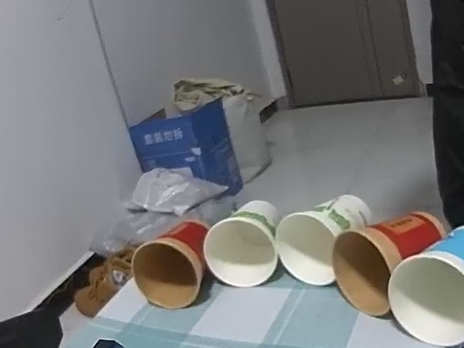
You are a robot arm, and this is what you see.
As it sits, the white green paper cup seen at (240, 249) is 0.065 m tall.
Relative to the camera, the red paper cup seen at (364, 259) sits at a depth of 0.384 m.
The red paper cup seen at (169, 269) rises 0.067 m from the tabletop.
